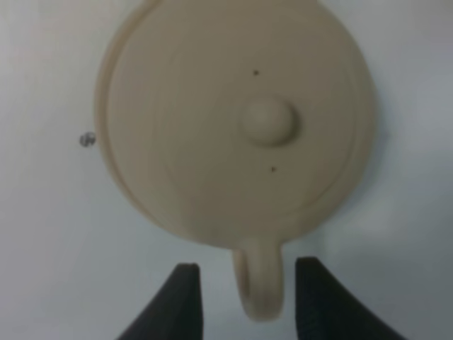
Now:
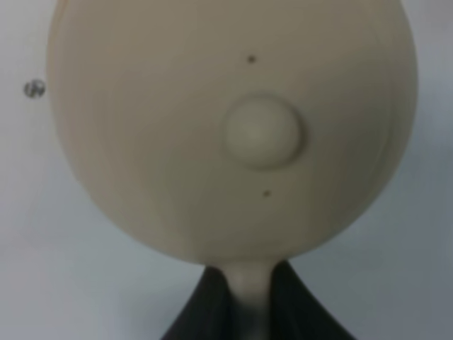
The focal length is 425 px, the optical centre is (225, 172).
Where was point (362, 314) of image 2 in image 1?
[389, 308]
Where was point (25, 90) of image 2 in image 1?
[80, 141]
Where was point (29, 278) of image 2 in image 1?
[92, 297]
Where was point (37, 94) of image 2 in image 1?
[89, 143]
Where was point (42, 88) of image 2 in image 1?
[94, 138]
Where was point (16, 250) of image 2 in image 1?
[81, 272]
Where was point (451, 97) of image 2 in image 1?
[425, 101]
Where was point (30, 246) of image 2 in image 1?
[92, 268]
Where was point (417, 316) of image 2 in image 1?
[444, 305]
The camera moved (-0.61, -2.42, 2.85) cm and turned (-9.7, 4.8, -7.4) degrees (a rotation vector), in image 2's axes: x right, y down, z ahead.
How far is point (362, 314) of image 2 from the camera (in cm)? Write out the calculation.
Same point in image 1: (389, 308)
Lens distortion: small
Without the rotation = (389, 308) rotated by (9.7, -4.8, 7.4) degrees = (331, 246)
Parallax in y = 246 - 314 = -68 px
Pixels from centre = 246 - 172 = 74 px
Depth = (focal length * move down - pixels from centre * move ahead) / parallax = (425 * (-2.42) - 74 * 2.85) / (-68) = (-1028.5 - 210.9) / (-68) = -1239.4 / (-68) = 18.2 cm
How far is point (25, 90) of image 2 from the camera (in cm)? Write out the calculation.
Same point in image 1: (80, 141)
Lens distortion: small
Without the rotation = (80, 141) rotated by (9.7, -4.8, 7.4) degrees = (44, 43)
Parallax in y = 43 - 90 = -47 px
Pixels from centre = 43 - 172 = -129 px
Depth = (focal length * move down - pixels from centre * move ahead) / parallax = (425 * (-2.42) - (-129) * 2.85) / (-47) = (-1028.5 - (-367.65)) / (-47) = -660.85 / (-47) = 14.1 cm
